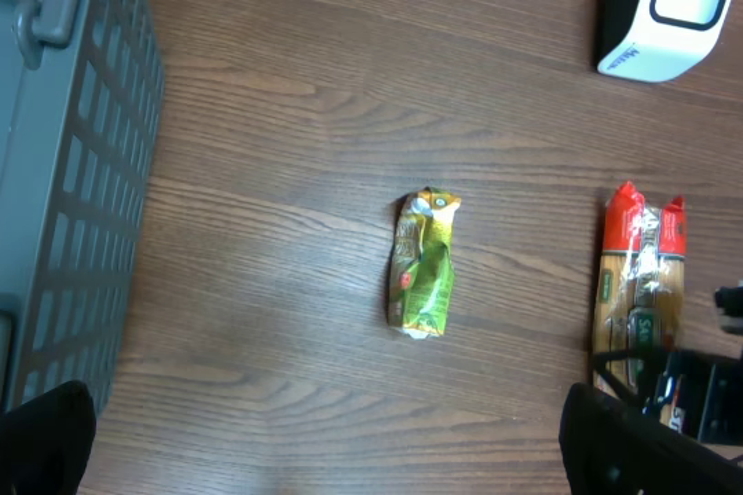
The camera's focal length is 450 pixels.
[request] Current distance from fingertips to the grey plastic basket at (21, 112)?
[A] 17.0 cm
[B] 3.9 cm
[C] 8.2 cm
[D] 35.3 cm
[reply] A
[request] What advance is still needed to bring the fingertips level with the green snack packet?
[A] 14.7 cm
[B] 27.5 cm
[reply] B
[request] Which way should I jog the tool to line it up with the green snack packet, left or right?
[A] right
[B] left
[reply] A
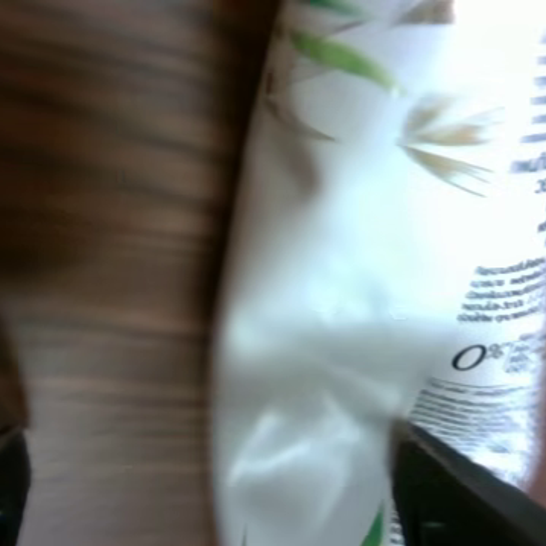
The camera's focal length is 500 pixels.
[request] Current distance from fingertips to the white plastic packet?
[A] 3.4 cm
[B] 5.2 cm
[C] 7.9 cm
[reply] B
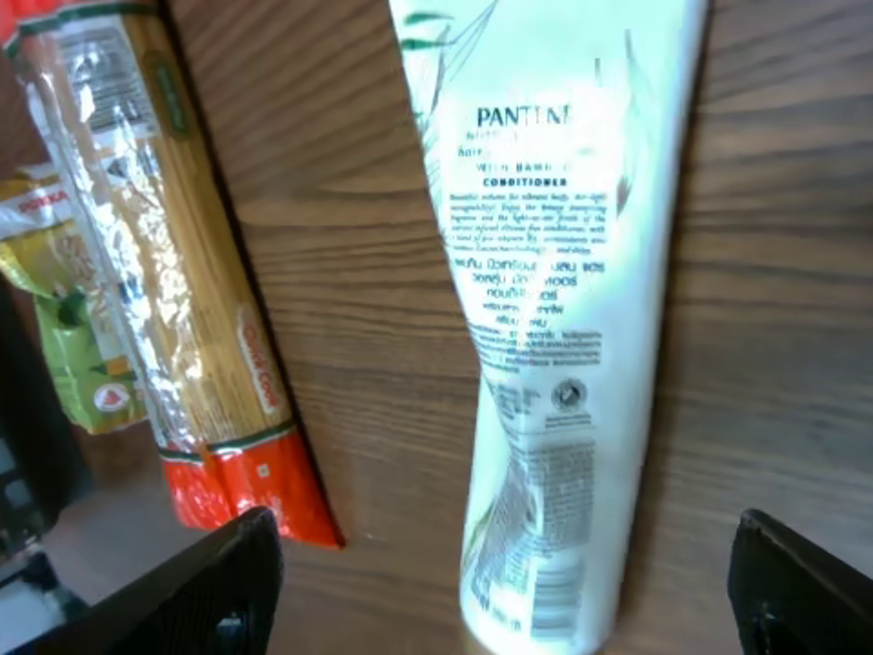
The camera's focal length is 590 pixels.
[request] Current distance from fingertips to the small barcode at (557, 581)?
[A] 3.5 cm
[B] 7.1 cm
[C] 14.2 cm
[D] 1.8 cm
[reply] B
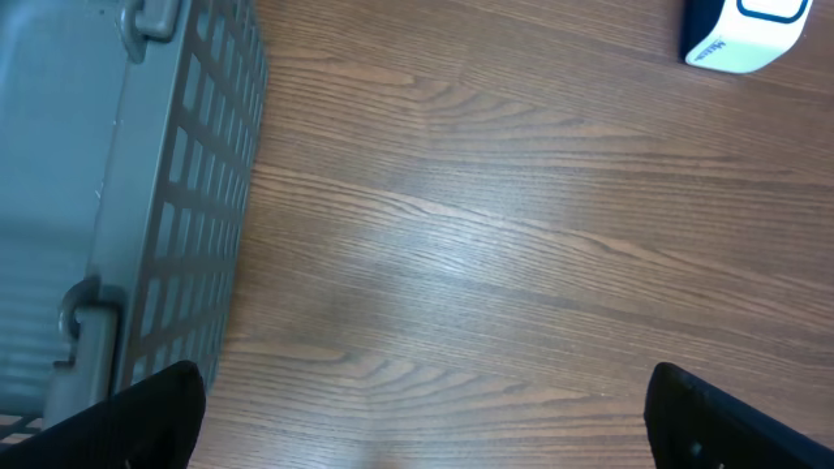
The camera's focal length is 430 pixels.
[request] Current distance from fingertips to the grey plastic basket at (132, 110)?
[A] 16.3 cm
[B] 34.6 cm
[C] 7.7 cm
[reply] A
